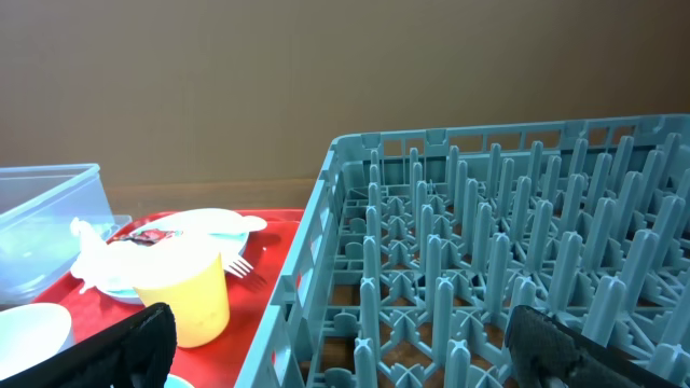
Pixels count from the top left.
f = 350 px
**Question:** How far would the fingers have to move in a straight line to touch the fork at pixel <239, 265>? Tell me briefly.
**Answer:** 314 mm, roughly.

